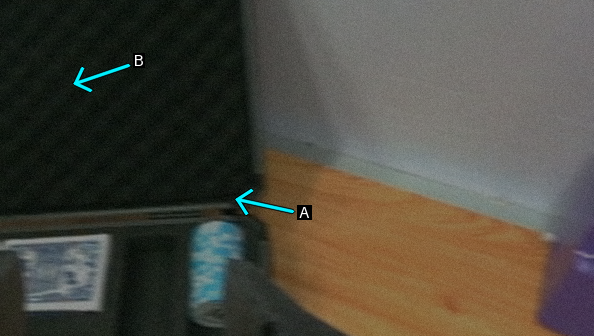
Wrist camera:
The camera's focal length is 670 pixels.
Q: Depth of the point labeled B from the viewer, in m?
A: 0.522
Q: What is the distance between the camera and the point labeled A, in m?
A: 0.523
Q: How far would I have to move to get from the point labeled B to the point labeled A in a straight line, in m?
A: 0.162
